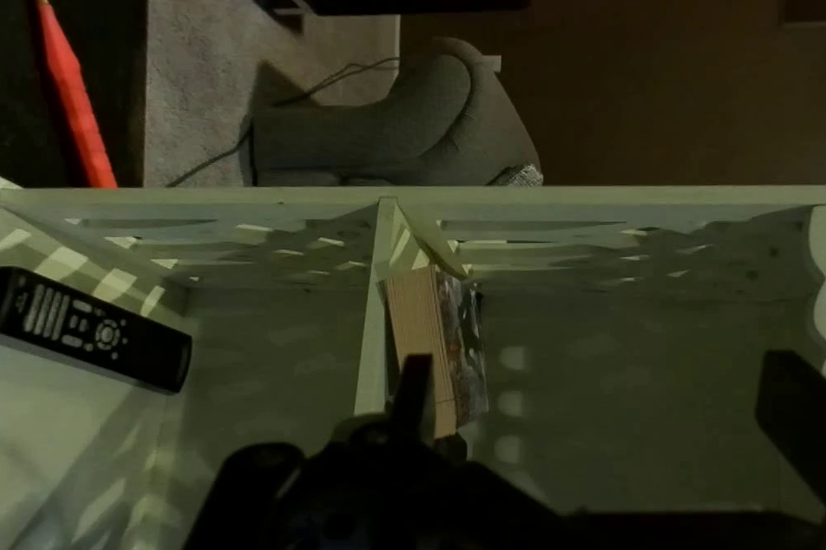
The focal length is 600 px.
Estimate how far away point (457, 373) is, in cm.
39.2
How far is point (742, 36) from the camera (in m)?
2.440
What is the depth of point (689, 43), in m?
2.478
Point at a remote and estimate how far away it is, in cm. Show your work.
Location: (77, 329)
Edge pixels: (66, 356), (88, 294)
Size in the image = √((88 - 66)² + (356 - 294)²) = 66 px
Real size ≈ 5.2 cm
Distance from the camera = focal length × real size / size in the image = 600 × 5.2 / 66 = 47.3 cm
